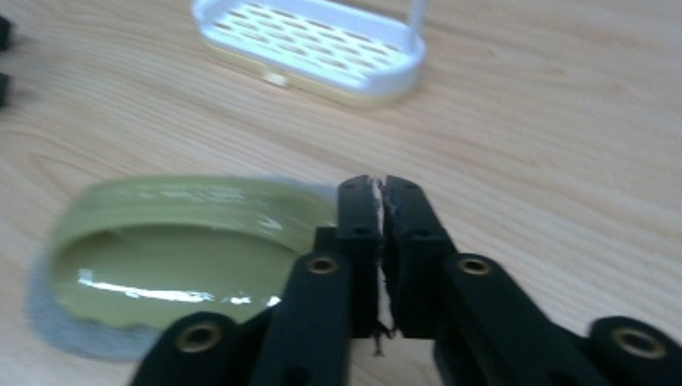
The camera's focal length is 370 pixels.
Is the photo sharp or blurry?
The photo is somewhat blurry, with soft edges on the objects.
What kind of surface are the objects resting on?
They are resting on a light surface with a wood-grain pattern.
closest to cam between the pale wooden table located at <575, 141> and the point at <21, 340>? Answer in a sentence.
The point at <21, 340> is closer to the camera.
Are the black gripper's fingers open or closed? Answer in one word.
Closed
